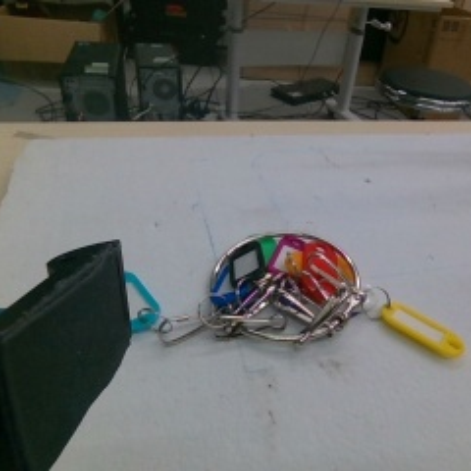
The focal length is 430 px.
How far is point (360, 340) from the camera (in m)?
0.226
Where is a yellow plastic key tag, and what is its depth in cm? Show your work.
Location: (403, 318)
Edge pixels: (383, 306), (462, 352)
Apparent size = sqrt((462 - 383)^2 + (352 - 306)^2) = 91 px
Real size: about 4.7 cm
Depth = focal length * real size / apparent size = 430 * 4.7 / 91 = 22.2 cm
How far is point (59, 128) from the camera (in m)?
0.422
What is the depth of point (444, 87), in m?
1.307
